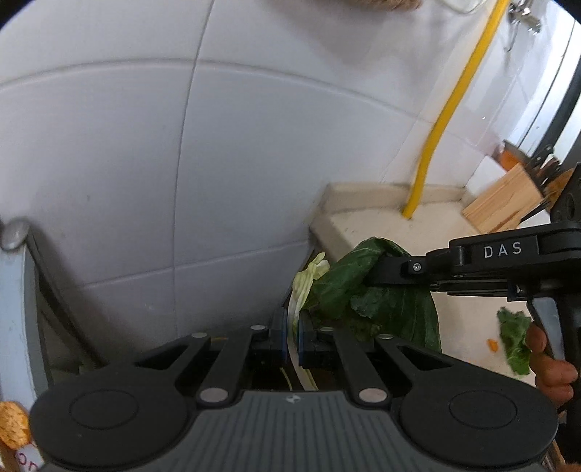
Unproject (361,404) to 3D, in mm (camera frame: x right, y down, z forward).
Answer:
(16, 36, 55)

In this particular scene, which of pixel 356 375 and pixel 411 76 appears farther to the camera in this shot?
pixel 411 76

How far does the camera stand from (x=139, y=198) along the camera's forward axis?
0.232m

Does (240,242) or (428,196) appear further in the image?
(428,196)

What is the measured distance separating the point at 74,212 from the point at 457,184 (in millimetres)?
802

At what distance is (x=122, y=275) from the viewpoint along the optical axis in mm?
284

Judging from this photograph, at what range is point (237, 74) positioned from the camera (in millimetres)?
192

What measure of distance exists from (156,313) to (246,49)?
0.368 metres

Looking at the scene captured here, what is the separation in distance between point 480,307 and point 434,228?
19.0 centimetres

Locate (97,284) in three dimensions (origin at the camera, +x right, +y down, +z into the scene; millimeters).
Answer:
(-241, 40, 269)

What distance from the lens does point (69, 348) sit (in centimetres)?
27.0

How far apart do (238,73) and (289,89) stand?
56 millimetres

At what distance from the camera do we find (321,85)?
0.786 feet

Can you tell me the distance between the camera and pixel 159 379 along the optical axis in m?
0.060

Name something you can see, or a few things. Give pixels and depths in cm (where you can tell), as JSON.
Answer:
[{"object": "wooden knife block", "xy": [504, 203], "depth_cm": 50.4}, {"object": "green leaf scrap", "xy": [513, 341], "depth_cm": 30.4}, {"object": "pale green-white leaf strip", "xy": [308, 279], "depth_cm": 15.8}, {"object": "beige countertop", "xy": [366, 226], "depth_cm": 39.2}, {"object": "yellow pipe", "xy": [446, 119], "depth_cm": 35.9}, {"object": "large dark green leaf", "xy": [395, 308]}]

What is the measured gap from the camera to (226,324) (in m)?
0.510

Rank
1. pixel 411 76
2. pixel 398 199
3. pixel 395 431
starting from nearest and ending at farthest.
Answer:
pixel 395 431
pixel 411 76
pixel 398 199

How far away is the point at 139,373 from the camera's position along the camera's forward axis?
2.42 inches
